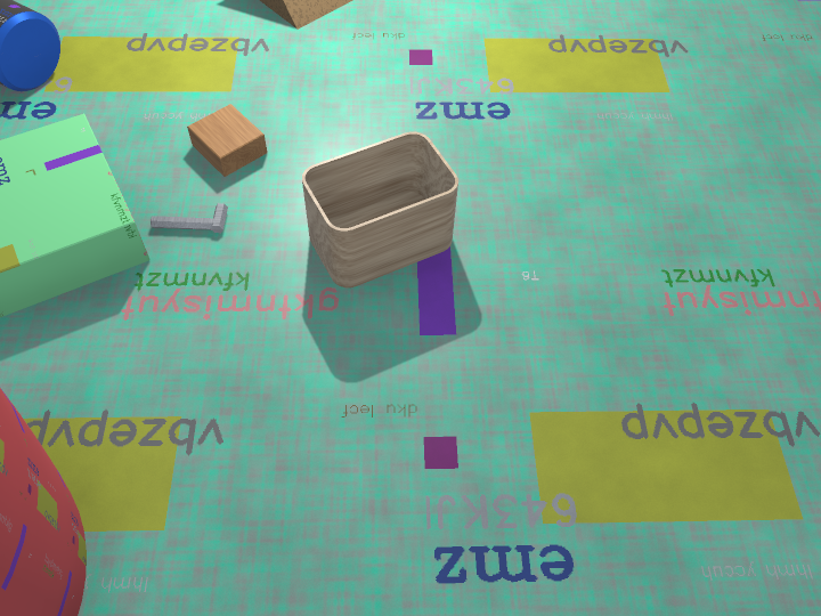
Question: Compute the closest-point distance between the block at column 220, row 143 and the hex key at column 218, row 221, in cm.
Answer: 3.4

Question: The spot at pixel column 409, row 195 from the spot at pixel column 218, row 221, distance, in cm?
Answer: 14.6

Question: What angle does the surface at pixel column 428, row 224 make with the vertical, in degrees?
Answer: 0

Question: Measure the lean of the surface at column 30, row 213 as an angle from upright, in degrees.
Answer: 90

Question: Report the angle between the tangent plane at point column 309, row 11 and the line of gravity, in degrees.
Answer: 40

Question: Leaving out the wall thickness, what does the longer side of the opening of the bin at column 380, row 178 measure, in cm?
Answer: 9.2

